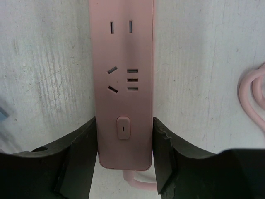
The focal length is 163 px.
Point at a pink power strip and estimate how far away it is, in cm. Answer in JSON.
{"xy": [122, 62], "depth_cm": 11.0}
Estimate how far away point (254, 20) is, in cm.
15.3
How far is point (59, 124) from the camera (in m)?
0.149
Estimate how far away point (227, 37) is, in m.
0.153
